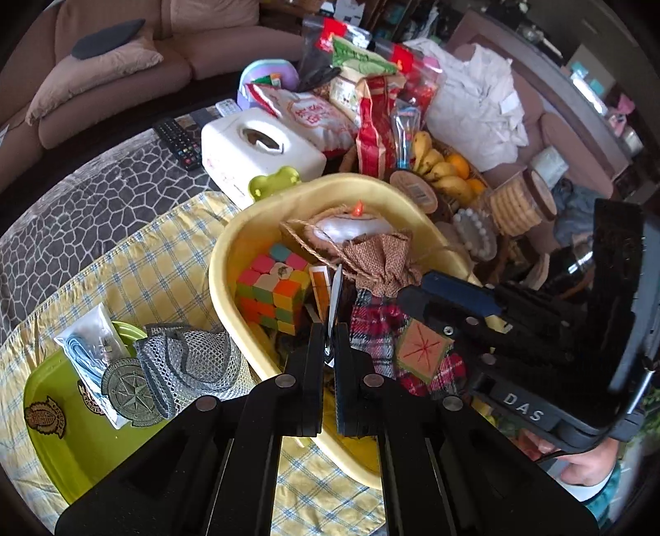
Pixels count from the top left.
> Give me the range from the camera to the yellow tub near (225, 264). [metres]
0.161 metres
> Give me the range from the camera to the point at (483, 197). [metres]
0.385 metres
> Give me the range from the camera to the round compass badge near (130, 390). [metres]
0.187 metres
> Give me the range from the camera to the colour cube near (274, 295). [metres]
0.208 metres
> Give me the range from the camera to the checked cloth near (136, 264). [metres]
0.272 metres
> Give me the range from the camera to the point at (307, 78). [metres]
0.420 metres
